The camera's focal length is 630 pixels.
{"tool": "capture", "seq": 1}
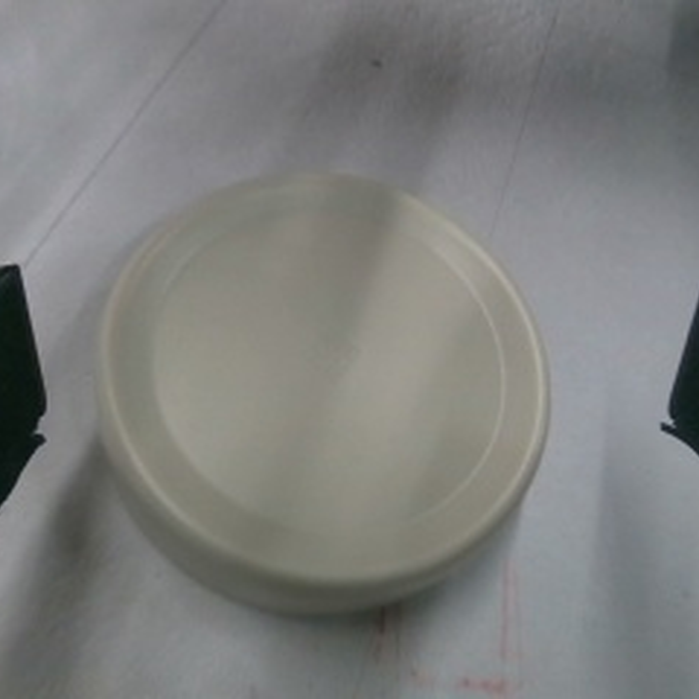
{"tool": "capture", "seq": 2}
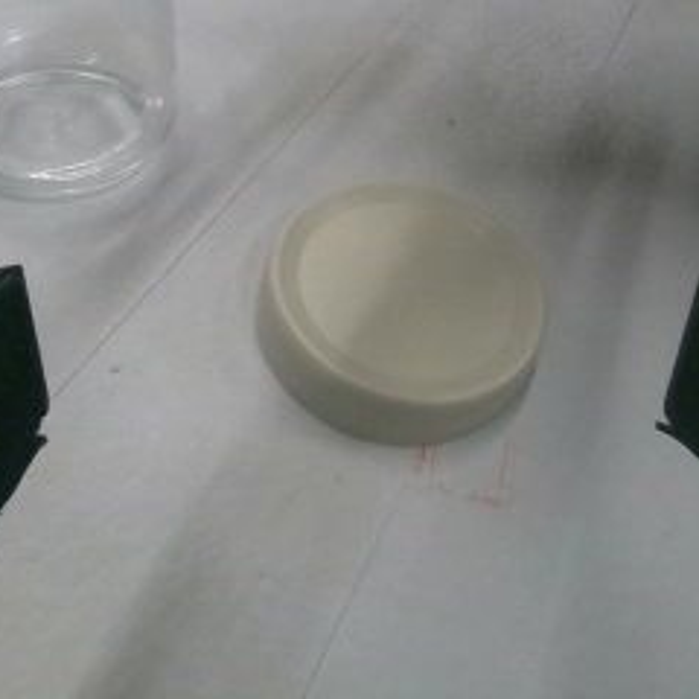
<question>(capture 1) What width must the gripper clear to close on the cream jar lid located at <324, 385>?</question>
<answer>Probably around 78 millimeters.</answer>
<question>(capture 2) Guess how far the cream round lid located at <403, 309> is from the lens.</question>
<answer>174 millimeters, roughly.</answer>
